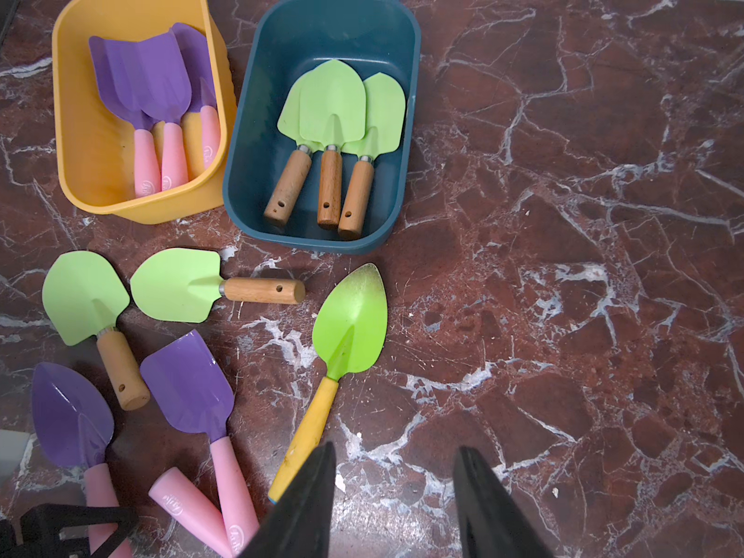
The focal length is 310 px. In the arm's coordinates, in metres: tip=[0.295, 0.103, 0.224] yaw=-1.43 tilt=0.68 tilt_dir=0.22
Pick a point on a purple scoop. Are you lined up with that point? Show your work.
Purple scoop: at (181, 373)
Spot straight below the gripper: (409, 386)
Gap right in the picture ≈ -0.224 m
Gap up in the picture ≈ 0.011 m
Picture right, in the arm's axes = (cos(yaw), sin(yaw)) = (cos(-1.43), sin(-1.43)) = (0.140, -0.990)
Picture up, in the arm's axes = (-sin(yaw), cos(yaw)) = (0.990, 0.140)
Move = gap right · picture right + gap up · picture up = -0.224 · (0.140, -0.990) + 0.011 · (0.990, 0.140) = (-0.020, 0.223) m
New position = tip + move = (0.295, 0.103) + (-0.020, 0.223) = (0.275, 0.326) m
Distance to move = √((-0.020)² + 0.223²) = 0.224 m
Lined up (within 0.02 m)? 0.224 ≥ 0.02, so no
